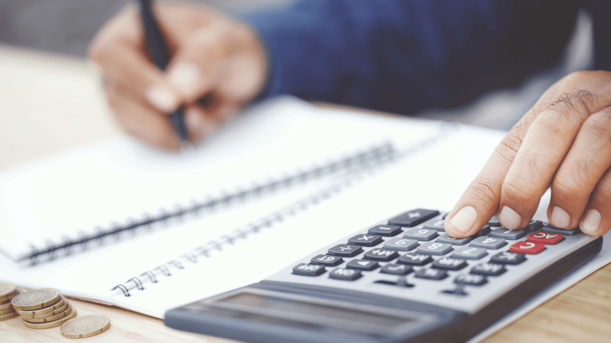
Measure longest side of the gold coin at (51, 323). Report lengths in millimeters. Maybe 21 mm.
